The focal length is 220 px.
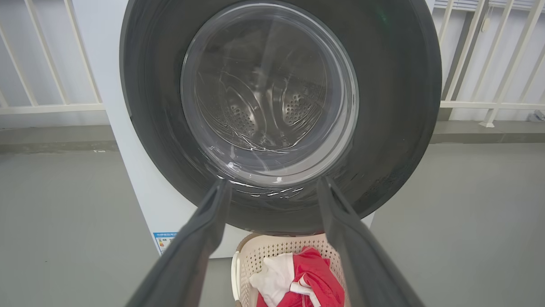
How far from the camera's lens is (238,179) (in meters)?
0.457

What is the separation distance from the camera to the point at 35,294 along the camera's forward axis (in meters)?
0.554

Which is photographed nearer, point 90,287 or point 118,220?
point 90,287

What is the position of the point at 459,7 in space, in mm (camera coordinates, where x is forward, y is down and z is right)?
(1062, -761, 971)

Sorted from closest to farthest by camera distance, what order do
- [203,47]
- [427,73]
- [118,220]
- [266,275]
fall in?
1. [427,73]
2. [203,47]
3. [266,275]
4. [118,220]

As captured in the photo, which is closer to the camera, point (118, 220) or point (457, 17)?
point (118, 220)

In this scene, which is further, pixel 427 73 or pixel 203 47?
pixel 203 47

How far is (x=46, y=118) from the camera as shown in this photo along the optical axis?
115.7cm

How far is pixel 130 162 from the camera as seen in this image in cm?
46.2

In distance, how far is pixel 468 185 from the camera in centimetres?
95.5

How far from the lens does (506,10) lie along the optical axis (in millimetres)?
975

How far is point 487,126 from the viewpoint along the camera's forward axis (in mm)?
1262

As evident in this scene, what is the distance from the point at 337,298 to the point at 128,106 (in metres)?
0.520

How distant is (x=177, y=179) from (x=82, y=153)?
3.642 feet

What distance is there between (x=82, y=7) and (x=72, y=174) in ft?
3.347

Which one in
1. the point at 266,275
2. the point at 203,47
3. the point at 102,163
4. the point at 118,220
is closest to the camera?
the point at 203,47

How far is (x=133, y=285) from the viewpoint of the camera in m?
0.559

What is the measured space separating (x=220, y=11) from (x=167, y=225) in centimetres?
49.5

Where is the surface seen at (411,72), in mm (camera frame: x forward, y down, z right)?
(264, -100, 172)

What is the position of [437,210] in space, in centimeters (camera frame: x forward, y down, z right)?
(82.2, 21.8, 62.8)

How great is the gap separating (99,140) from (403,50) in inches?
52.83

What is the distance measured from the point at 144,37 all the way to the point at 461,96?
166.8cm

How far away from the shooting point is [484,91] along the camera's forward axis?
4.041 feet
